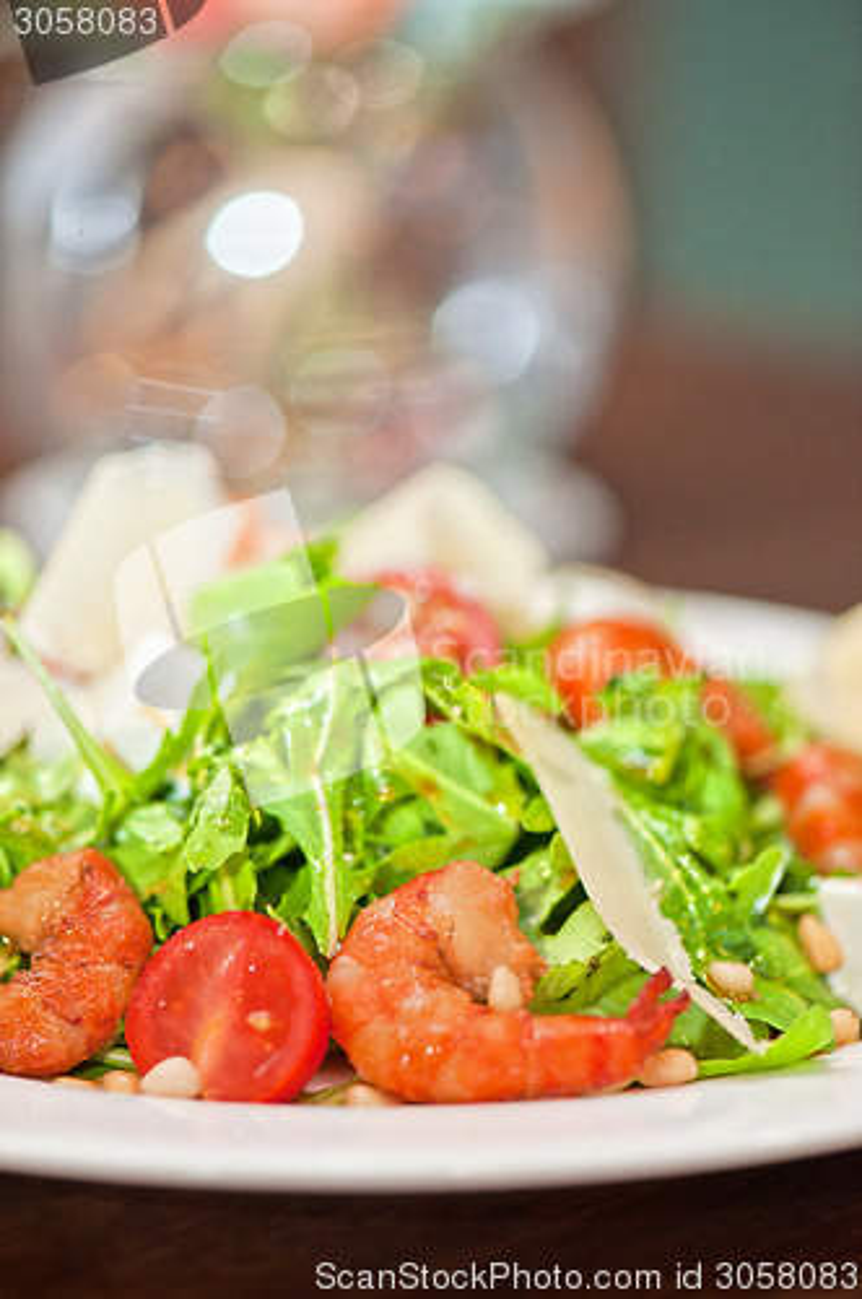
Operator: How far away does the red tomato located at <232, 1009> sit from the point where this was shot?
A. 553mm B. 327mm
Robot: B
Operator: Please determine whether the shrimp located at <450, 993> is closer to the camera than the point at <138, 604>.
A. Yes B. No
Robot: A
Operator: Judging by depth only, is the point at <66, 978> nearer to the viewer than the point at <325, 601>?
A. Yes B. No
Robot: A
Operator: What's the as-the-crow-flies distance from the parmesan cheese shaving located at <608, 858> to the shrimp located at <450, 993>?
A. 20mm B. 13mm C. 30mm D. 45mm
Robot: D
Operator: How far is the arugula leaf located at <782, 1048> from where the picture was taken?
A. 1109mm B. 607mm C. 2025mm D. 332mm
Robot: D
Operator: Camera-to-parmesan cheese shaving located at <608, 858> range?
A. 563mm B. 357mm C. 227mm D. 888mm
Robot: B
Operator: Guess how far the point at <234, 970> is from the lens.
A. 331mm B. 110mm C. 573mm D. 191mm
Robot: A
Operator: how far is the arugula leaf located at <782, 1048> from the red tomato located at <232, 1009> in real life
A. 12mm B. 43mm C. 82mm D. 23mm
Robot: C
